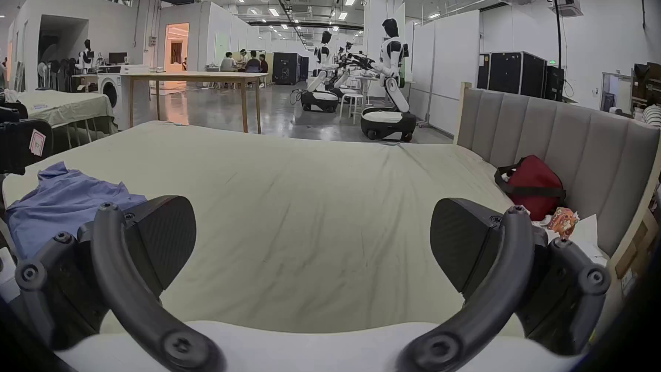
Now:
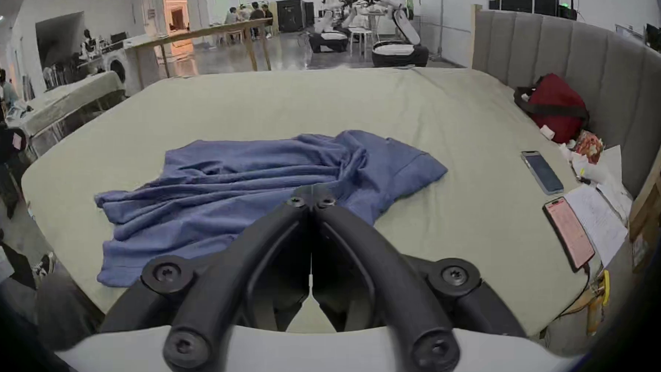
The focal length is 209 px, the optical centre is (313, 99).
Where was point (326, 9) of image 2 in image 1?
[321, 69]
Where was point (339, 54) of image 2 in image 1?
[328, 114]
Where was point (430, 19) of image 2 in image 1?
[420, 86]
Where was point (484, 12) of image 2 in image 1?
[472, 90]
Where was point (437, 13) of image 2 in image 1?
[427, 80]
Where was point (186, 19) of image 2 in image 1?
[185, 54]
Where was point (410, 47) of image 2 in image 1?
[399, 115]
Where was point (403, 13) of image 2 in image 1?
[395, 81]
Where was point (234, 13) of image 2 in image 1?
[230, 58]
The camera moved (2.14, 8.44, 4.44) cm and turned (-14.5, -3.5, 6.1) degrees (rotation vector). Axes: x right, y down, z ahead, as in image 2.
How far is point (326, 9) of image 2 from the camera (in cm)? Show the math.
In image 1: (321, 69)
Lens distortion: small
Corrected for the turn = (321, 69) rotated by (14.5, 3.5, -6.1) degrees = (328, 10)
Shift in x = 328 - 326 = 2 px, too small to triangulate
Depth ≈ 358.1 cm
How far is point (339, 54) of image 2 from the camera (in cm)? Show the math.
In image 1: (328, 114)
Lens distortion: small
Corrected for the turn = (328, 114) rotated by (14.5, 3.5, -6.1) degrees = (340, 58)
Shift in y = 58 - 54 = 4 px, too small to triangulate
Depth ≈ 371.6 cm
